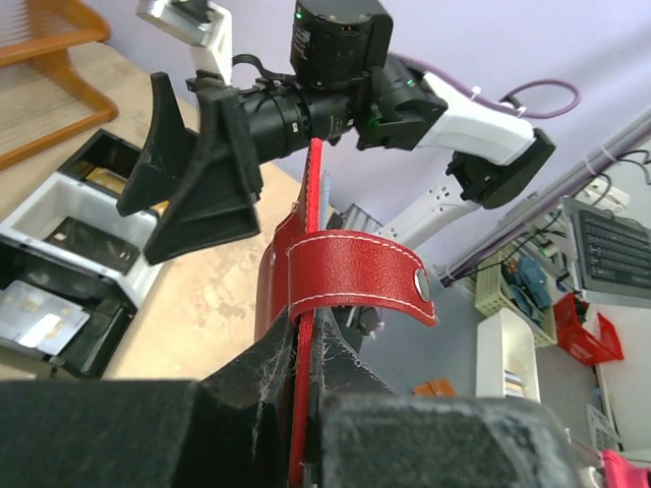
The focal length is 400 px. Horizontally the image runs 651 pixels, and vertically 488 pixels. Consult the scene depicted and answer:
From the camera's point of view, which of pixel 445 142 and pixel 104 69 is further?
pixel 104 69

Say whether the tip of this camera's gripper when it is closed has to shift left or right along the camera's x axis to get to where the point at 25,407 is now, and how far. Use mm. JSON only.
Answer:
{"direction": "left", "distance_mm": 16}

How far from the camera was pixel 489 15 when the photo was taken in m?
0.67

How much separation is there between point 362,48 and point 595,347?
3.11 metres

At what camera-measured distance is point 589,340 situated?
8.709 ft

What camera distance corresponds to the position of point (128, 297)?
51.8cm

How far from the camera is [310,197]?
125mm

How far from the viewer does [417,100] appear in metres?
0.34

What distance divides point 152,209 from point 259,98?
0.35 m

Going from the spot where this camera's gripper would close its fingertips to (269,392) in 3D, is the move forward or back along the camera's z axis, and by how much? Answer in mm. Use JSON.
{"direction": "back", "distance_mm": 78}

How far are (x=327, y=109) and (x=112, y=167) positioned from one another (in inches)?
19.30

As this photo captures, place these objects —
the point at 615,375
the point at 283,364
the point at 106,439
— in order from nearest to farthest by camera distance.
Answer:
the point at 106,439 → the point at 283,364 → the point at 615,375

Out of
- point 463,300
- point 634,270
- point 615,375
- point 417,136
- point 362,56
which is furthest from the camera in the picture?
point 615,375

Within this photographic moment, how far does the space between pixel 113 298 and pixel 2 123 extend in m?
0.37

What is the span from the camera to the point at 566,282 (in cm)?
138.5

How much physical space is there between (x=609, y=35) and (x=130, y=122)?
33.97 inches

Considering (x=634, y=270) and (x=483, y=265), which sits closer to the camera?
(x=634, y=270)

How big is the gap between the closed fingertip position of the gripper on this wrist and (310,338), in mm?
40

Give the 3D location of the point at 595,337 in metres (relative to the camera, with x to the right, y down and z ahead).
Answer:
(1.829, 0.618, 2.701)

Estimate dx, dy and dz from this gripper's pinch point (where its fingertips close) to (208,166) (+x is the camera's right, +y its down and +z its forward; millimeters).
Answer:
(-69, -76, 102)

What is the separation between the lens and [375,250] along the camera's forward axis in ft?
0.35

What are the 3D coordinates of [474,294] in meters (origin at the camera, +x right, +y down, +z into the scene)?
(0.381, 0.124, 1.045)

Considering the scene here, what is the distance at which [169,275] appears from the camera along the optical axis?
62.5 cm

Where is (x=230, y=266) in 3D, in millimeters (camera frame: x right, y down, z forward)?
(-177, 34, 699)

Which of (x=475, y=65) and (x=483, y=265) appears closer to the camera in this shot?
(x=475, y=65)

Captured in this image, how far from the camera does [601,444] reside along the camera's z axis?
2303 millimetres

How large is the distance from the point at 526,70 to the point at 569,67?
6.8 centimetres
